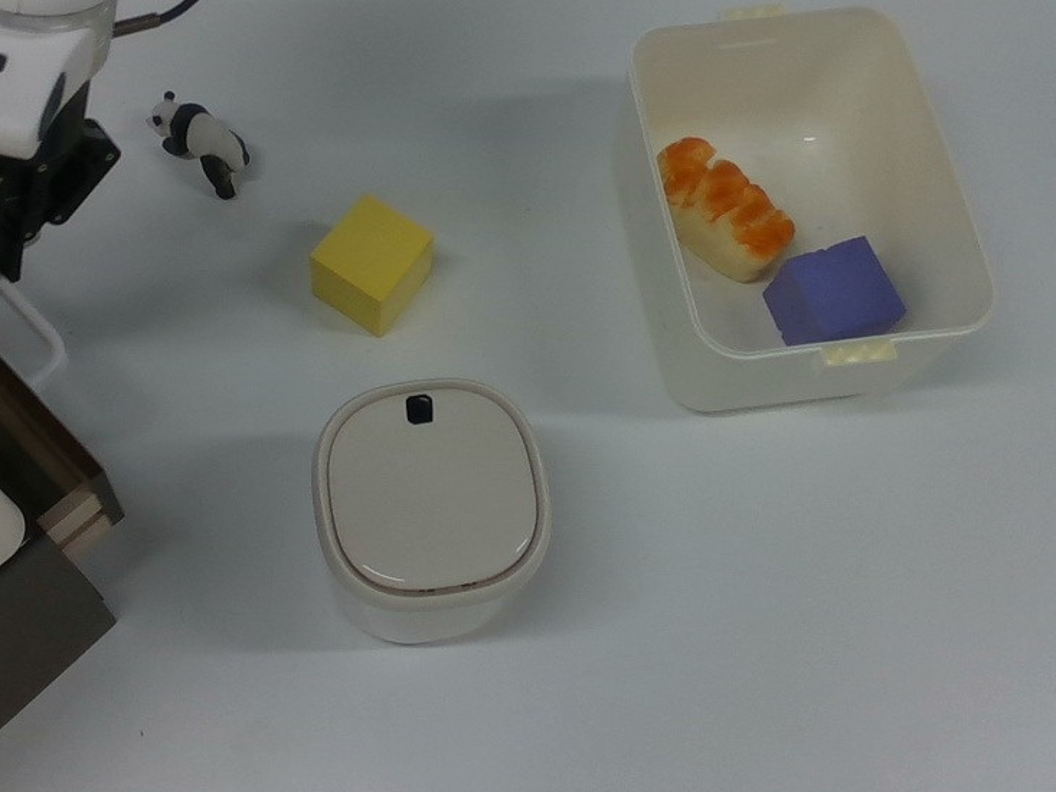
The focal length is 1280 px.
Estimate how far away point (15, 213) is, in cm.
71.4
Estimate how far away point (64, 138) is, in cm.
63.1
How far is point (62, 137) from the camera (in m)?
0.63
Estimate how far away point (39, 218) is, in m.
0.72
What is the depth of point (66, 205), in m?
0.72
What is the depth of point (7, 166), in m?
0.63
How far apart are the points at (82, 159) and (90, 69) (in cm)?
11.4
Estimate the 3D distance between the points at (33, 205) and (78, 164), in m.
0.04
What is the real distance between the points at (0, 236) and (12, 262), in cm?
1.6
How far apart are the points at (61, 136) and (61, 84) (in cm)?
6.6
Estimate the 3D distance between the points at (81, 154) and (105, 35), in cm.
12.5
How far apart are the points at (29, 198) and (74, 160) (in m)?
0.04
